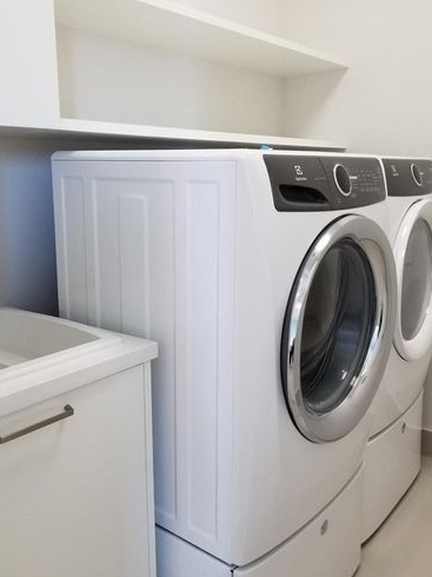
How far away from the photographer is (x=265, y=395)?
1063mm

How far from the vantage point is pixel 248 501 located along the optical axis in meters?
1.10

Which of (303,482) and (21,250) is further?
(21,250)

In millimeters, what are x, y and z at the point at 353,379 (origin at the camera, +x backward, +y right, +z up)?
(-1364, 355, -235)

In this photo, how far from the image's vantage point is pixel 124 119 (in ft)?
5.79

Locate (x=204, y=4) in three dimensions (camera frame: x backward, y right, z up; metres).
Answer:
(-2.02, -0.05, 1.11)

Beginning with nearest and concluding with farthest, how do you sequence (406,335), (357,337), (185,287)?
(185,287), (357,337), (406,335)

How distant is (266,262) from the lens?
1.00 metres

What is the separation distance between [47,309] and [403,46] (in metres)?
1.69

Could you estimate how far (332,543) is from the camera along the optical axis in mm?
1432

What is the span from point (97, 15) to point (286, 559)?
1.52 m

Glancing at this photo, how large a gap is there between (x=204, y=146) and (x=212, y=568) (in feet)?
4.10

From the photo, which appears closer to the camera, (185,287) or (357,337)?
(185,287)

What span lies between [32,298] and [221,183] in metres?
0.87

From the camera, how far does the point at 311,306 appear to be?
1.27 metres

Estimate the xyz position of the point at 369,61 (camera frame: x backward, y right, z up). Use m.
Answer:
(-2.18, 0.64, 0.94)

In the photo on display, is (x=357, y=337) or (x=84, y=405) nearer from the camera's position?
(x=84, y=405)

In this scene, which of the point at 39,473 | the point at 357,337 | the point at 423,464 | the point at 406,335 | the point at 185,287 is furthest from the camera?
the point at 423,464

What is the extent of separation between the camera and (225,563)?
1162 millimetres

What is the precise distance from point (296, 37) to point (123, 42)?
39.7 inches

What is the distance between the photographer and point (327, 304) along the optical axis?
52.8 inches

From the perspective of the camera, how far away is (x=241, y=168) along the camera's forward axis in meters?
0.97

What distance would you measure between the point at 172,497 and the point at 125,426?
28 centimetres
